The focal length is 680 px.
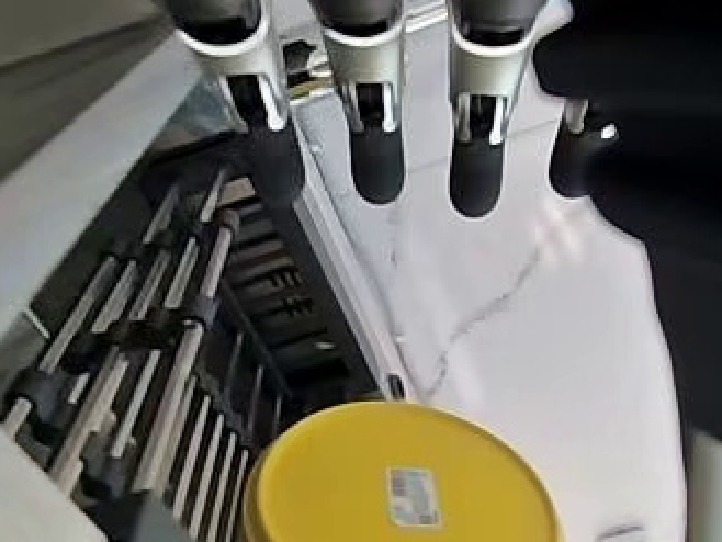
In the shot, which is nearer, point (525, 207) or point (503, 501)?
point (503, 501)

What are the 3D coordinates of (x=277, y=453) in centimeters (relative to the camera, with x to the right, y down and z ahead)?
(-4.8, 10.4, 39.2)

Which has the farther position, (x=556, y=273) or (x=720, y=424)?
(x=556, y=273)

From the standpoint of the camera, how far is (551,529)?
0.367 m

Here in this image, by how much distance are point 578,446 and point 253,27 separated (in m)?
0.746

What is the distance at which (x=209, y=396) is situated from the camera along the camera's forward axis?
0.419m

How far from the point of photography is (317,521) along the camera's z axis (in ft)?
1.165

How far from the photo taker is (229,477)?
1.329 feet

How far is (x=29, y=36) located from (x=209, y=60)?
37.7 cm

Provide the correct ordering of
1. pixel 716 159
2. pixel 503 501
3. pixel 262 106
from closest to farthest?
1. pixel 716 159
2. pixel 262 106
3. pixel 503 501

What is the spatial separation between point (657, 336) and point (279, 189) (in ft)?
2.115

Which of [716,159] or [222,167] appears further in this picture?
[222,167]

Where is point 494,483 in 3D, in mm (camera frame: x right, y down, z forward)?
(79, 129, 395)

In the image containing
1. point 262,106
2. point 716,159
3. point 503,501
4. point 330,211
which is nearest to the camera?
point 716,159

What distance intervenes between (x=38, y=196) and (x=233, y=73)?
0.221ft

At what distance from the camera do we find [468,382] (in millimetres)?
739

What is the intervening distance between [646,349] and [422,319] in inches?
10.12

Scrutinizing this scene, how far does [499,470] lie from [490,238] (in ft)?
0.991

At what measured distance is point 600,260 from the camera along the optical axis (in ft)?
2.192

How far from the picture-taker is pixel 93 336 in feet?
0.991

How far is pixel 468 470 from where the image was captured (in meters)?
0.402

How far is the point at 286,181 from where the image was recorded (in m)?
0.170

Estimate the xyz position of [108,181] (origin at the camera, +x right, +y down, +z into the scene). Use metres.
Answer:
(-0.073, -0.026, 0.220)
